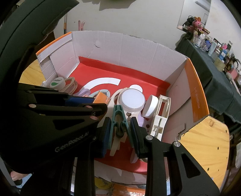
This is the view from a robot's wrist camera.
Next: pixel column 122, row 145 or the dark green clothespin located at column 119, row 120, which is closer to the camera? the dark green clothespin located at column 119, row 120
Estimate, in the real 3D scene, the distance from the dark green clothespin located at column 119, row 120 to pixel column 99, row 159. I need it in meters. 0.077 meters
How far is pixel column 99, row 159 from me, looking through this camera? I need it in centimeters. 12.1 centimeters
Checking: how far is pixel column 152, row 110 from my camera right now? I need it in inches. 5.2 inches
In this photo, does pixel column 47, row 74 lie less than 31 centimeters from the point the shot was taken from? yes
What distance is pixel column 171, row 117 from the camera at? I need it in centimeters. 15.6 centimeters
